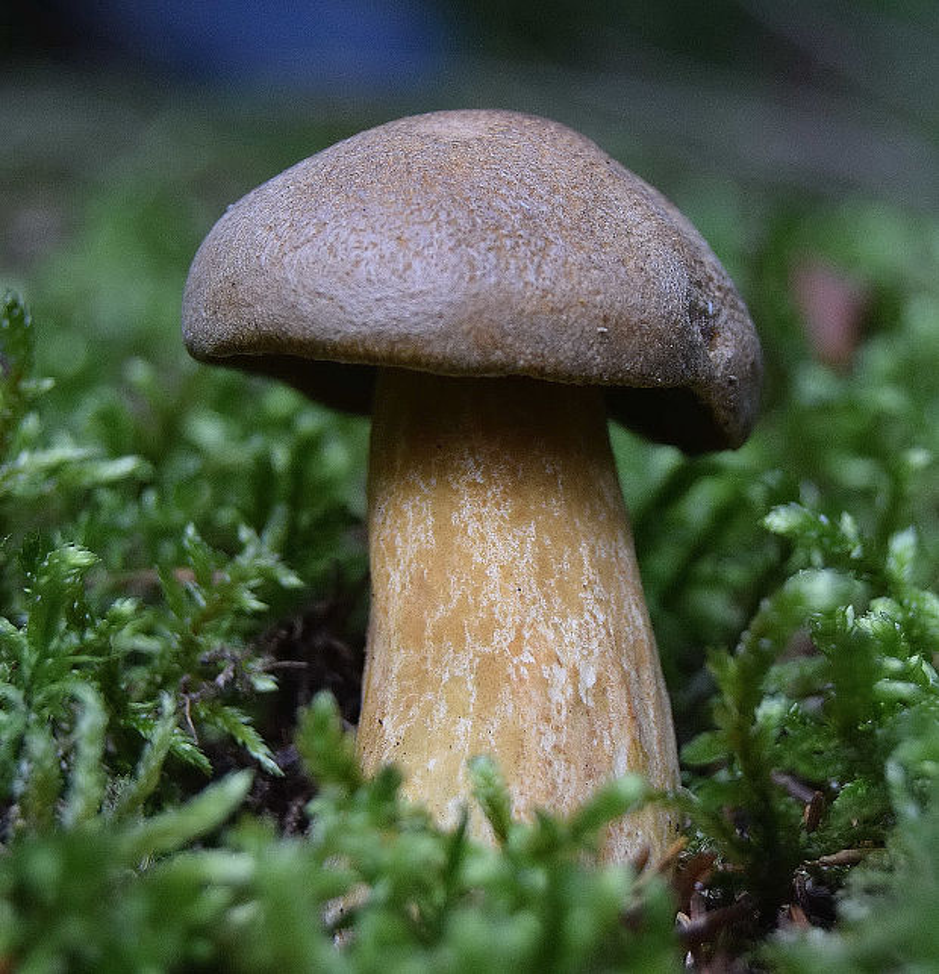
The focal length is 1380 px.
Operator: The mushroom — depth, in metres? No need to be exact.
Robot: 0.15 meters.
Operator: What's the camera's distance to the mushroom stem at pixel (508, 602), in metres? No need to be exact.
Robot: 0.15 meters.
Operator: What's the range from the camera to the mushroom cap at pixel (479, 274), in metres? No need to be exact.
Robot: 0.13 meters.
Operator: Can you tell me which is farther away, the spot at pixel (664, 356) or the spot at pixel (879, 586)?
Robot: The spot at pixel (879, 586).
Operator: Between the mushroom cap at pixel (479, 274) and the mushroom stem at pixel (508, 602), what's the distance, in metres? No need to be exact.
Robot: 0.04 meters.
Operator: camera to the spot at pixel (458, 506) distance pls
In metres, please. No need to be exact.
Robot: 0.15 meters.
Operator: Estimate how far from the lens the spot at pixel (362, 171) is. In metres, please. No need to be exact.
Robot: 0.14 meters.
